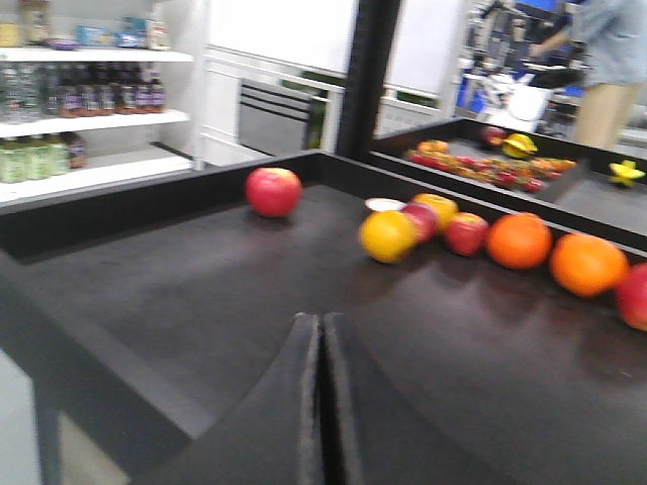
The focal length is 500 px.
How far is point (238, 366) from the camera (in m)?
0.531
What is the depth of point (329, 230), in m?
0.896
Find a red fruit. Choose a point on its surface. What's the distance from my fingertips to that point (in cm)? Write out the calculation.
Where the fingertips would meet: at (322, 351), depth ~ 12.0 cm
Red fruit: at (635, 295), depth ~ 69.4 cm
Forward = object depth - fingertip depth = 69.4 - 12.0 = 57.4 cm
Right of the fingertips ~ 43.0 cm
Down from the fingertips ~ 6.4 cm
Distance = sqrt(forward**2 + right**2 + down**2) = sqrt(57.4**2 + 43.0**2 + 6.4**2) = 72.0 cm
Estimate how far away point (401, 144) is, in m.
1.432
